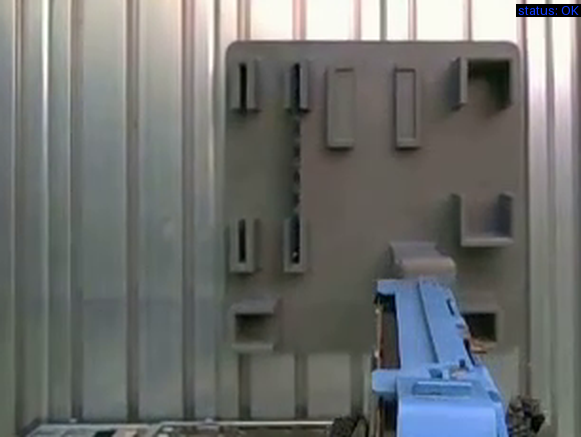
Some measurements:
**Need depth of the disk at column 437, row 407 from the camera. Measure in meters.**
0.14 m

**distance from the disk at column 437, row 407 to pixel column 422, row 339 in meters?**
0.06 m

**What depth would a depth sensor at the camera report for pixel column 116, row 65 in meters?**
0.54 m

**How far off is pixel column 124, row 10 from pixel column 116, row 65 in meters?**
0.04 m

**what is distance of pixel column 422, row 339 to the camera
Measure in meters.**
0.20 m

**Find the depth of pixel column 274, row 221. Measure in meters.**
0.53 m

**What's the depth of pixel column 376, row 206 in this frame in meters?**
0.52 m

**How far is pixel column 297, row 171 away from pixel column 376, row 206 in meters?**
0.06 m

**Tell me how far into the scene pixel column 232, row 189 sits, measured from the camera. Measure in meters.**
0.53 m

